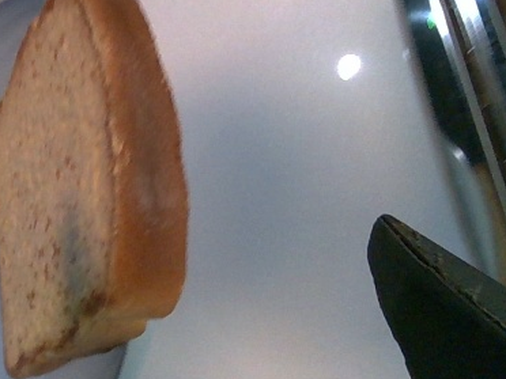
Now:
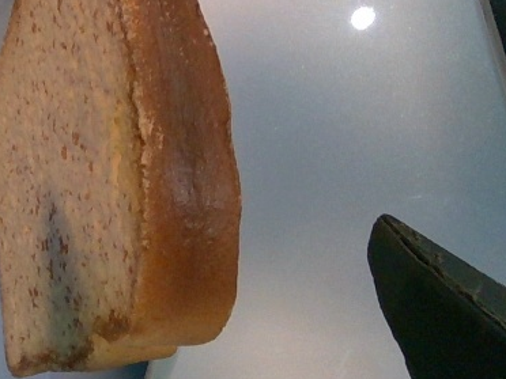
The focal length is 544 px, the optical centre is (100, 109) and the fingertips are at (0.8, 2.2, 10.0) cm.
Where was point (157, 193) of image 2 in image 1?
[125, 195]
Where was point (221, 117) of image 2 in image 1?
[173, 141]
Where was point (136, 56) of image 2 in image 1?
[111, 96]
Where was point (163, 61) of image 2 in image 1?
[131, 100]
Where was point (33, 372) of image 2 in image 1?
[29, 370]
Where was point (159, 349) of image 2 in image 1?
[131, 326]
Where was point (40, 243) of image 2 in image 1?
[37, 252]
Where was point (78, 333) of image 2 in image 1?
[67, 318]
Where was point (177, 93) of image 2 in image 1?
[141, 123]
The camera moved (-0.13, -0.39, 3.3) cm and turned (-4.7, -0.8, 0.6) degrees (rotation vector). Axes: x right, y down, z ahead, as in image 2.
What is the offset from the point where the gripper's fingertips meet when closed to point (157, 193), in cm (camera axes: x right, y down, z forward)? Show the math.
Match in image 1: (125, 195)
Lens distortion: small
Without the rotation = (125, 195) rotated by (4.7, 0.8, -0.6) degrees = (133, 149)
Shift in y = 149 - 193 = -44 px
Pixels from centre = 149 - 109 = 40 px
Depth = (focal length * move down - pixels from centre * move ahead) / shift = (544 * (-0.39) - 40 * 3.3) / (-44) = (-212.16 - 132) / (-44) = -344.16 / (-44) = 7.8 cm
Right of the camera = (x - centre x) * depth / focal length = (157 - 100) * 7.8 / 544 = 0.8 cm
Down from the camera = (y - centre y) * depth / focal length = (193 - 109) * 7.8 / 544 = 1.2 cm
From the fingertips = (right, down, depth) - fingertips = (0.8, 1.2, 7.8) - (0.8, 2.2, 10.0) = (0.0, -1.0, -2.2) cm
Would the fingertips close on that exact spot? no
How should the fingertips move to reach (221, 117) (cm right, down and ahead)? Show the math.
Match in image 1: (173, 141)
Lens distortion: small
Without the rotation = (173, 141) rotated by (4.7, 0.8, -0.6) degrees = (181, 96)
Shift in x = 181 - 221 = -40 px
Pixels from centre = 181 - 100 = 81 px
Depth = (focal length * move right - pixels from centre * move ahead) / shift = (544 * (-0.13) - 81 * 3.3) / (-40) = (-70.72 - 267.3) / (-40) = -338.02 / (-40) = 8.5 cm
Right of the camera = (x - centre x) * depth / focal length = (221 - 100) * 8.5 / 544 = 1.9 cm
Down from the camera = (y - centre y) * depth / focal length = (117 - 109) * 8.5 / 544 = 0.1 cm
From the fingertips = (right, down, depth) - fingertips = (1.9, 0.1, 8.5) - (0.8, 2.2, 10.0) = (1.1, -2.1, -1.5) cm
Would the fingertips close on that exact spot? no
